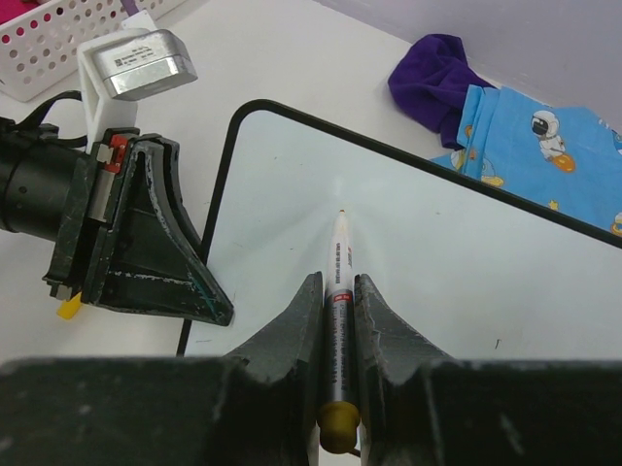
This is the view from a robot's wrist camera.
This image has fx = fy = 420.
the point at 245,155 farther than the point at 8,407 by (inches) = 8
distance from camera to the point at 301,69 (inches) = 21
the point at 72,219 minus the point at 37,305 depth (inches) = -5
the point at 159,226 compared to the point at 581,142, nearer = point at 159,226
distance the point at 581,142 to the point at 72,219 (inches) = 21
